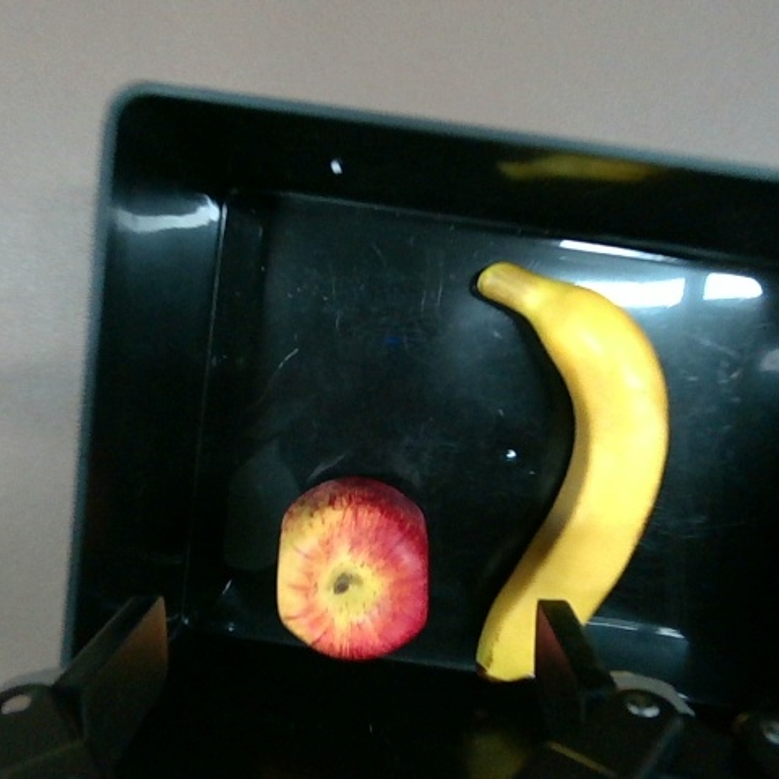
Query: Which way do you shift the gripper sideways to narrow the gap between it and the banana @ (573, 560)?
Result: right
Query: To place the apple at the banana, which direction across the image would it travel, left or right?
Result: right
Query: Assess: does a 5 cm forward motion of the gripper leave the fingertips short of the banana?
Result: yep
